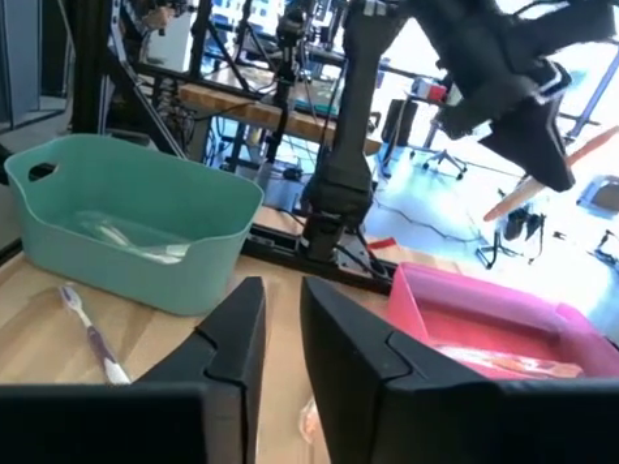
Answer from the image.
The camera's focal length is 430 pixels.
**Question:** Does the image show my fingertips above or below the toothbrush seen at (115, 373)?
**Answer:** Above

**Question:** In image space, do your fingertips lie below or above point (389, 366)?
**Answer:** Above

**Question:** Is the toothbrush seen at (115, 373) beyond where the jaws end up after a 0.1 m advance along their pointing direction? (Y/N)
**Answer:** Y

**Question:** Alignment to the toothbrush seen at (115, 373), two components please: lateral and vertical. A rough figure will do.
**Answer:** Left: 0.13 m / down: 0.21 m

